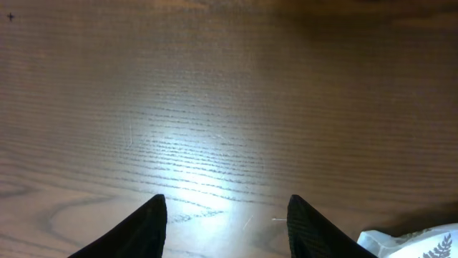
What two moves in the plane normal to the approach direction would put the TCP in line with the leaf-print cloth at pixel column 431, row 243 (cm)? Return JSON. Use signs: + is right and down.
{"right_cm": 18.0, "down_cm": 10.6}
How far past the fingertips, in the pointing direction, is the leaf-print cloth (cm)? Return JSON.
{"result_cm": 7.2}
